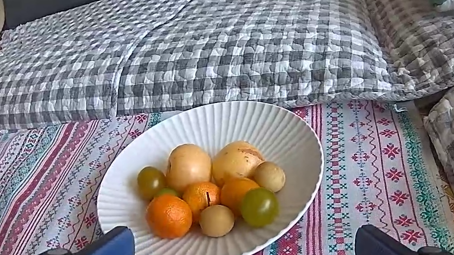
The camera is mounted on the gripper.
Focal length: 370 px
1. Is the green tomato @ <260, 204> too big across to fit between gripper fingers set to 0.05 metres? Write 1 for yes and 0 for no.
0
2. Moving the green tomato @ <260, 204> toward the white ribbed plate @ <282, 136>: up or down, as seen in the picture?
up
